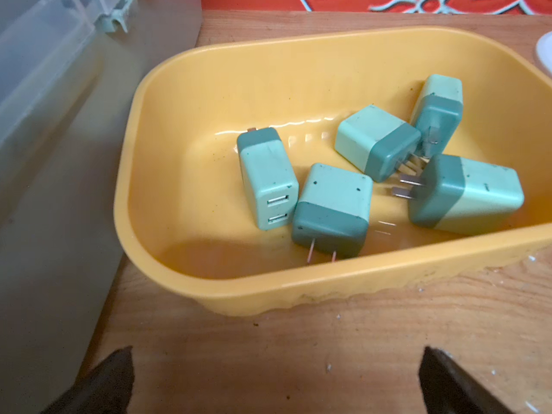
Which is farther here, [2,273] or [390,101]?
[390,101]

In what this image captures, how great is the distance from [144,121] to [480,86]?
0.232 meters

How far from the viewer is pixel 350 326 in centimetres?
15.9

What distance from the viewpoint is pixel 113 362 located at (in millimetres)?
87

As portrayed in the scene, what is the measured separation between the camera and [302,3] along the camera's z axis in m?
0.388

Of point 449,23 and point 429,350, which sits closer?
point 429,350

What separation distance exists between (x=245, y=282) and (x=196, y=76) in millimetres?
151

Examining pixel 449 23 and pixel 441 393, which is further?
pixel 449 23

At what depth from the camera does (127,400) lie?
94mm

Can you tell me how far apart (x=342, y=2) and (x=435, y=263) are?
0.398 m

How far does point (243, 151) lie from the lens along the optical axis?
17.1 centimetres

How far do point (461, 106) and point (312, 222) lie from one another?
132 millimetres

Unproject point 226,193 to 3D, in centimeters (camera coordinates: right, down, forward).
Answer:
(-3.5, -0.9, 20.3)

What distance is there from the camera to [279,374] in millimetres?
146

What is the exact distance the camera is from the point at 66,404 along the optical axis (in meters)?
0.070

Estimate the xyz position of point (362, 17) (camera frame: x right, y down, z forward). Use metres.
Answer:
(0.112, -0.231, 0.370)

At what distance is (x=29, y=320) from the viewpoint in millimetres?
100

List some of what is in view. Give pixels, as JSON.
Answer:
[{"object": "yellow box", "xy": [303, 293]}]
